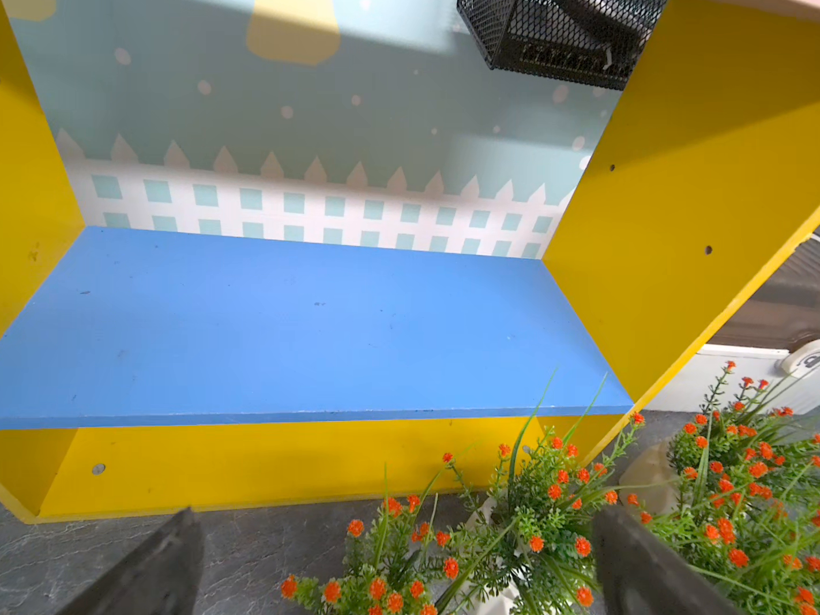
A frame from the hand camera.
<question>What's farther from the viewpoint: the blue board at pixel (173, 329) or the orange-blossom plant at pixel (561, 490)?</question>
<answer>the blue board</answer>
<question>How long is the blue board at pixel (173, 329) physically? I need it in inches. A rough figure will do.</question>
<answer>19 inches</answer>
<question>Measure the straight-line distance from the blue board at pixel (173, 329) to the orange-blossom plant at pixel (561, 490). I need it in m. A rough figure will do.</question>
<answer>0.30 meters</answer>
